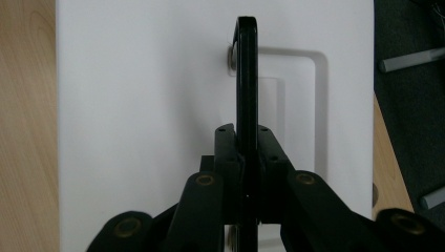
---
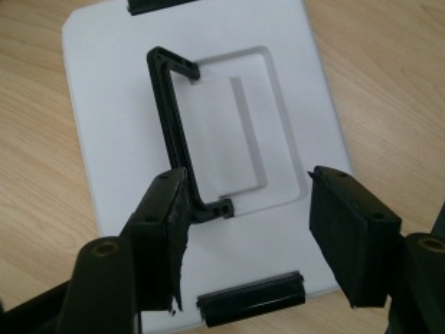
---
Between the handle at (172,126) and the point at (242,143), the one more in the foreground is the handle at (172,126).
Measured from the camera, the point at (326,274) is 8 inches away.
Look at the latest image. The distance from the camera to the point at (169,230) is 3 inches.
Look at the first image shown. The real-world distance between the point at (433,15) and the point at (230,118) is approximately 71 inches.
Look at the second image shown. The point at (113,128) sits 8 inches from the camera.
